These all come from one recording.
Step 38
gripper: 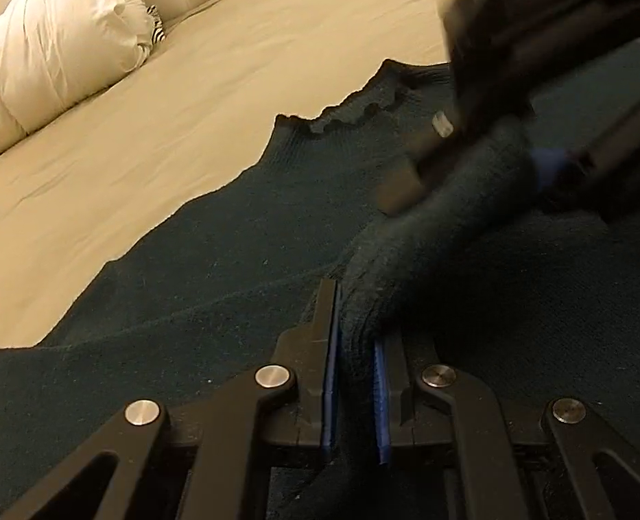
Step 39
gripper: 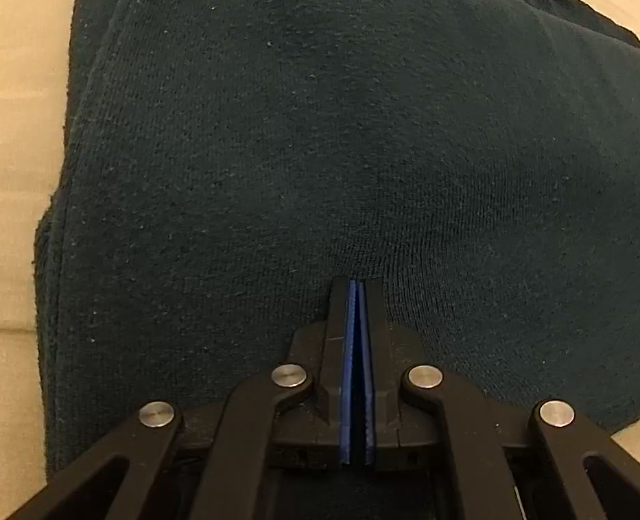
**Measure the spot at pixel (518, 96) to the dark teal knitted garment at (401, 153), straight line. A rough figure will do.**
Roughly 62 millimeters in a straight line.

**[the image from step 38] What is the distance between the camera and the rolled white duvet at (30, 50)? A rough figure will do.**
Close to 741 millimeters.

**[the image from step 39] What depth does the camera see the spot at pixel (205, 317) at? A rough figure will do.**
96 millimeters from the camera.

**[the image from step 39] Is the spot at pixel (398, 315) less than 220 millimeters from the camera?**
Yep

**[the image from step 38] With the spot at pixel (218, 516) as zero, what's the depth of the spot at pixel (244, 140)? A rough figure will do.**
Roughly 242 millimeters farther from the camera.

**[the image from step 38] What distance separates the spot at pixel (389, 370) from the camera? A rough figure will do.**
Around 83 millimeters.

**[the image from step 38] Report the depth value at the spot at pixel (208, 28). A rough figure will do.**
About 900 millimeters.

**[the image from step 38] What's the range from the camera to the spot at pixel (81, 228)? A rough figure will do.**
That's 301 millimeters.

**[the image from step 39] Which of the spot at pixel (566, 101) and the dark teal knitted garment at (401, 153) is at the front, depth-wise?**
The dark teal knitted garment at (401, 153) is closer to the camera.

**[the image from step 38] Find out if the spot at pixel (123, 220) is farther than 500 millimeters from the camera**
Nope

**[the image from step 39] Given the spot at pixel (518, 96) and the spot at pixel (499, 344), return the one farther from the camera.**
My answer is the spot at pixel (518, 96).

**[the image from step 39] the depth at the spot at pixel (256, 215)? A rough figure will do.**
About 104 millimeters from the camera.

